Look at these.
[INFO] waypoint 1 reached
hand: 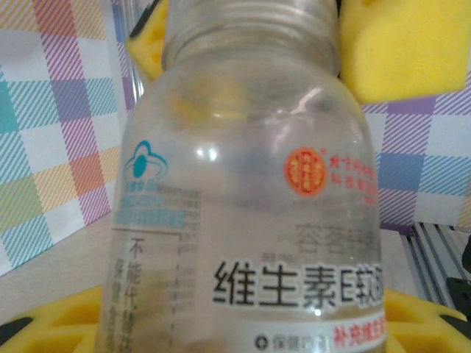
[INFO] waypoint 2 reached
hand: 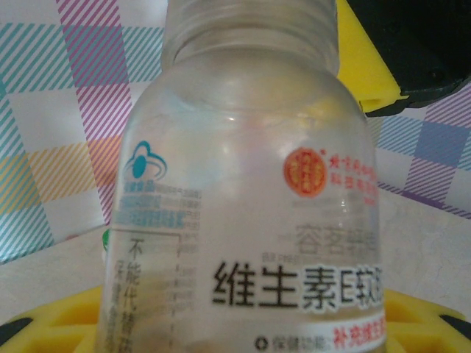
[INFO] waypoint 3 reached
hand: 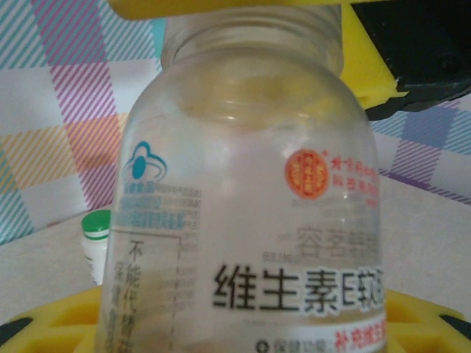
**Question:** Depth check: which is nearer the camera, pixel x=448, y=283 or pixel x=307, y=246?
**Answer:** pixel x=307, y=246

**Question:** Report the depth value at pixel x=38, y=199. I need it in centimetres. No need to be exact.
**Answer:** 47 centimetres

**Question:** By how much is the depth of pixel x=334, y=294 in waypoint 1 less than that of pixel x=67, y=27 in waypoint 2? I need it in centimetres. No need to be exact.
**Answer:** 37 centimetres

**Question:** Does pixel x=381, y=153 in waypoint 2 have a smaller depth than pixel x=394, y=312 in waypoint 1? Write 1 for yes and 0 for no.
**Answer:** 0

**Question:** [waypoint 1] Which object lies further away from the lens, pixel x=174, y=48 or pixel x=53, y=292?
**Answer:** pixel x=53, y=292

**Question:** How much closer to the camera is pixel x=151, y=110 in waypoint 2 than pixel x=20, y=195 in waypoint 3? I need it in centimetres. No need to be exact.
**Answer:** 39 centimetres

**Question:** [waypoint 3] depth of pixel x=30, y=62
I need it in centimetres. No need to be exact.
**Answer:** 41 centimetres

